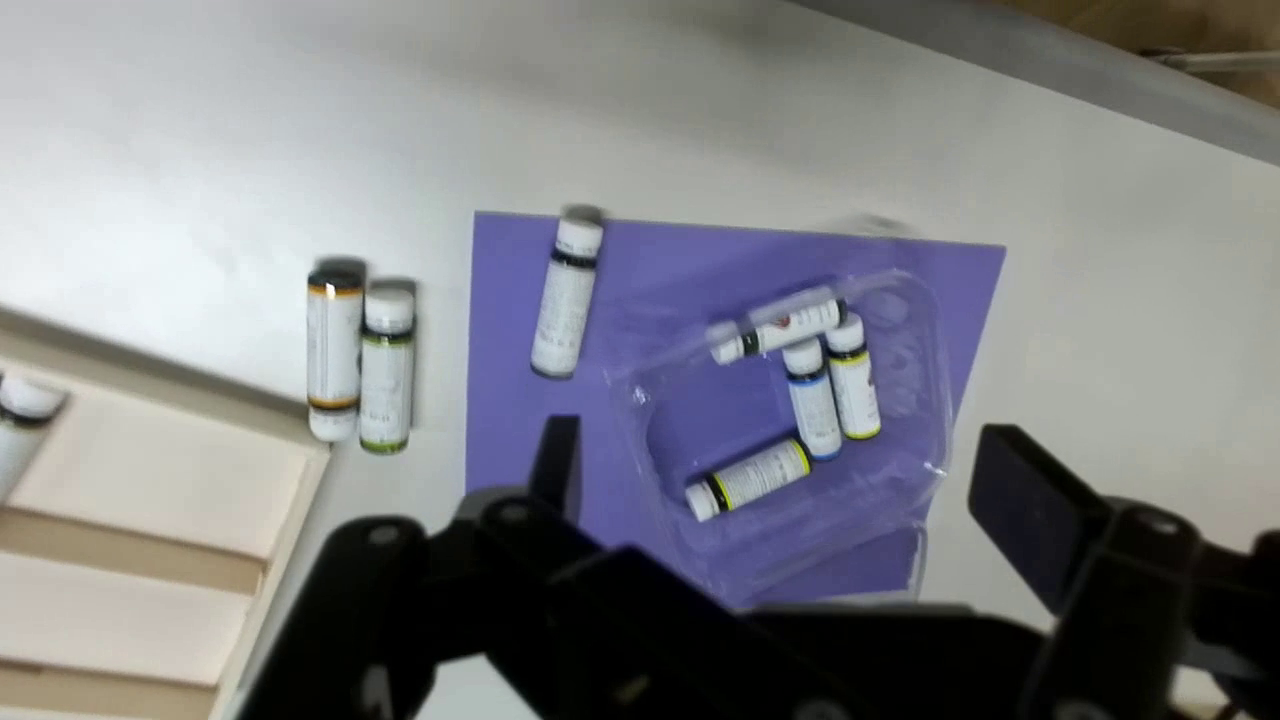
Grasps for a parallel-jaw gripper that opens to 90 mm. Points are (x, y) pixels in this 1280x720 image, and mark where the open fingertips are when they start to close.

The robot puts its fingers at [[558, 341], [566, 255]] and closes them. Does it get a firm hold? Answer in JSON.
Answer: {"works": false, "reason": "too_narrow"}

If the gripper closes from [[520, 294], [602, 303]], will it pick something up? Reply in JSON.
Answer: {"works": true}

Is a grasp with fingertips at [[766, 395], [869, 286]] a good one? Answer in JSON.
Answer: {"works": true}

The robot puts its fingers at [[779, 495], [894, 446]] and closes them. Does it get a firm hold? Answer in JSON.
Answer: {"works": false, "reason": "misses"}

